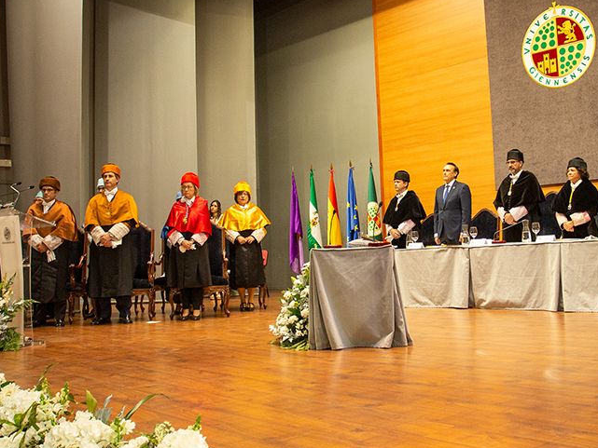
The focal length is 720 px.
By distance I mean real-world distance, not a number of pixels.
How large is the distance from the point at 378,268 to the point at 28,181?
19.9 feet

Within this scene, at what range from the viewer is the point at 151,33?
10.4 meters

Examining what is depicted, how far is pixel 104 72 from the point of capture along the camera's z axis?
413 inches

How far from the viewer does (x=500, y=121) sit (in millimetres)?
8732

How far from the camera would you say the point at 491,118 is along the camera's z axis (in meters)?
8.90

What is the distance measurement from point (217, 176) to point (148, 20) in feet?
8.16

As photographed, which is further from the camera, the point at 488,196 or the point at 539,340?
the point at 488,196

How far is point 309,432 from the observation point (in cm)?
241

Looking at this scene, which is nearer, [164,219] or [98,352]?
[98,352]

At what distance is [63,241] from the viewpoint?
7335mm

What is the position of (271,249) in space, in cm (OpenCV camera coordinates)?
(-41, 41, 1251)

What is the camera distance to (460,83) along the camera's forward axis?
9305 millimetres

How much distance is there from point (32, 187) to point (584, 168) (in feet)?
19.8

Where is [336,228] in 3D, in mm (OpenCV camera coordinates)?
(536, 52, 9784)

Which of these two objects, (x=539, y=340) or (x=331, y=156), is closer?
(x=539, y=340)

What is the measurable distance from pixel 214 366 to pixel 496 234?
183 inches

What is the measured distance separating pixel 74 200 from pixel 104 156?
140 centimetres

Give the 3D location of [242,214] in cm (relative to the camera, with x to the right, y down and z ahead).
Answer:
(-61, -12, 834)

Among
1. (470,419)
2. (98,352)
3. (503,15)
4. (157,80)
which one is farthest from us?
(157,80)

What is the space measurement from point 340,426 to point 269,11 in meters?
10.9

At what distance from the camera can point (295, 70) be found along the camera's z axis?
11.8 metres

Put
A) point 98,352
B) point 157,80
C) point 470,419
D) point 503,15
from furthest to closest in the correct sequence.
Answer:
point 157,80 → point 503,15 → point 98,352 → point 470,419

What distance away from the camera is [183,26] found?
10510 mm
